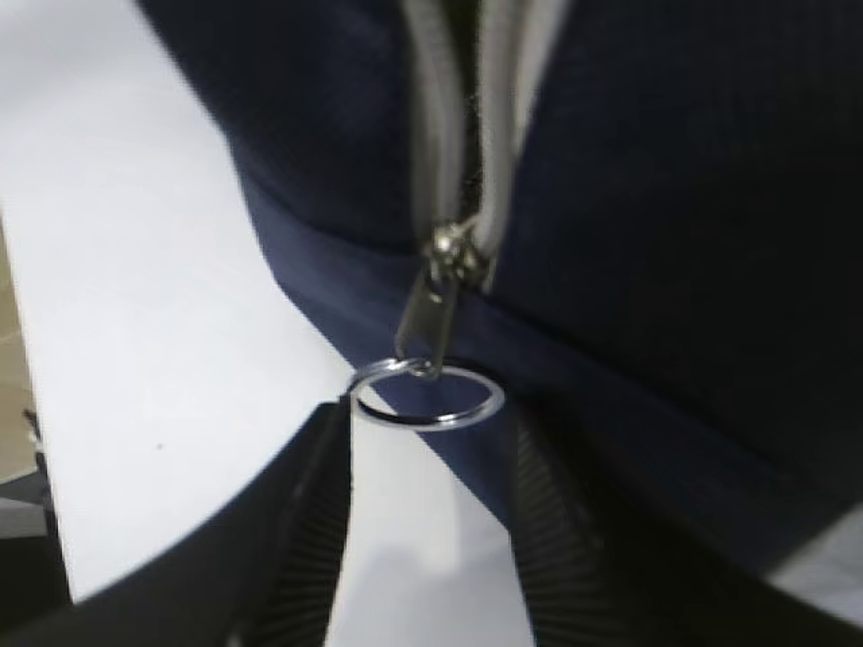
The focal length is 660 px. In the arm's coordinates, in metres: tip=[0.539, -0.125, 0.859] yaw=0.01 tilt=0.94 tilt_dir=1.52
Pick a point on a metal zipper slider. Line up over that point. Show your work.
Metal zipper slider: at (453, 266)
Where the gripper would land: (405, 508)
Gap right in the picture ≈ 0.000 m
Gap up in the picture ≈ 0.012 m
Picture right, in the arm's axes = (cos(yaw), sin(yaw)) = (cos(0.01), sin(0.01)) = (1.000, 0.010)
Picture up, in the arm's axes = (-sin(yaw), cos(yaw)) = (-0.010, 1.000)
Move = gap right × picture right + gap up × picture up = 0.000 × (1.000, 0.010) + 0.012 × (-0.010, 1.000) = (0.000, 0.012) m
Target = tip + move = (0.539, -0.125) + (0.000, 0.012) = (0.539, -0.113) m
Distance to move = √(0.000² + 0.012²) = 0.012 m
Lined up to begin with (within 0.02 m)? 0.012 < 0.02, so yes
